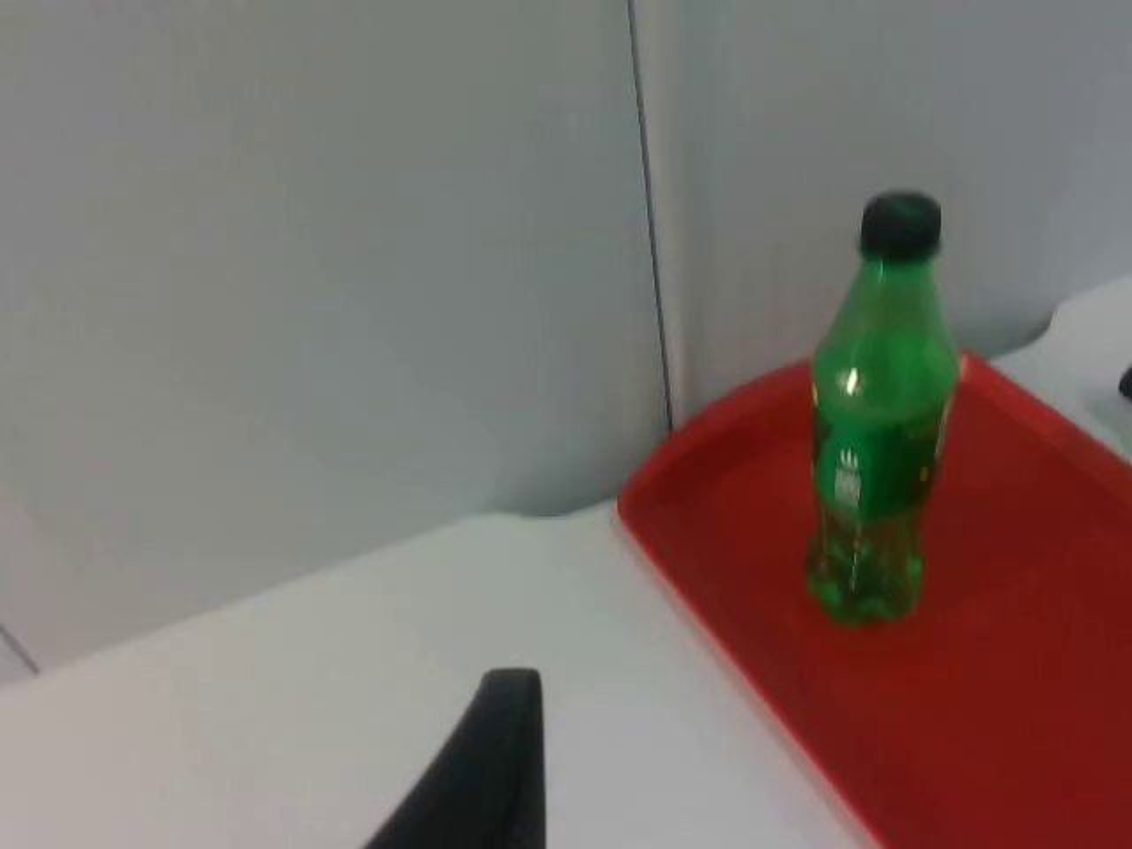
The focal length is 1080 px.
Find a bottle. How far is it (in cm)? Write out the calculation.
Pixel: (887, 361)
Edge pixels: (815, 405), (947, 409)
Apparent size = sqrt((947 - 815)^2 + (409 - 405)^2) = 132 px
Physical size ≈ 5.4 cm
Distance from the camera = focal length * physical size / apparent size = 1080 * 5.4 / 132 = 44.2 cm
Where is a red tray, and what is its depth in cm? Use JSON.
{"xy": [968, 724], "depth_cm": 51.6}
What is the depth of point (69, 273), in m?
0.48
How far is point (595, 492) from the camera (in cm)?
68.8
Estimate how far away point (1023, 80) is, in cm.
60.4
